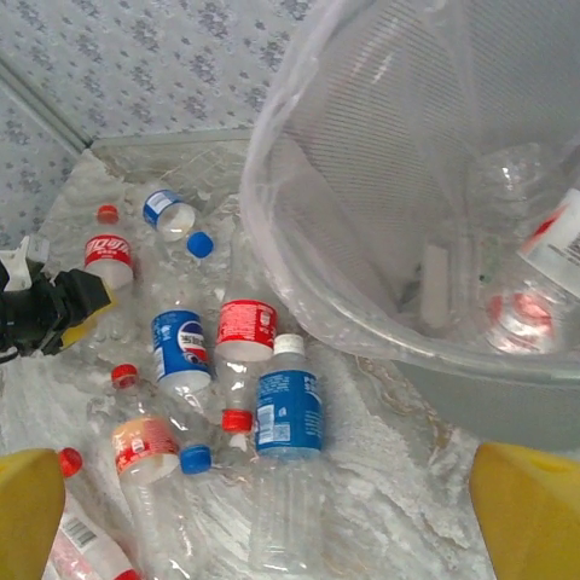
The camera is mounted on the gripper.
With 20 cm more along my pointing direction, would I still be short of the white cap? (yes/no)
Yes.

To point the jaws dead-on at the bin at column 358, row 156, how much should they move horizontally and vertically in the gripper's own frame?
Right: 6.4 cm / up: 1.9 cm.

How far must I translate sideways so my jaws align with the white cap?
Right: 2.7 cm.

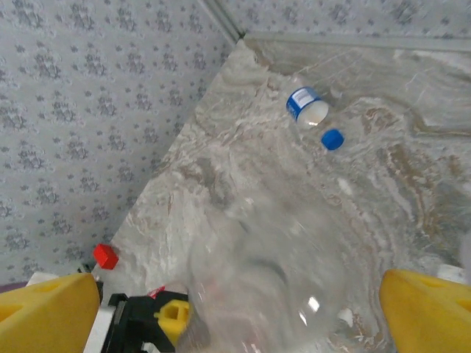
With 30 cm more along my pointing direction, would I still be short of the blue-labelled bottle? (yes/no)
Yes.

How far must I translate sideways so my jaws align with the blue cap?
Right: 14.6 cm.

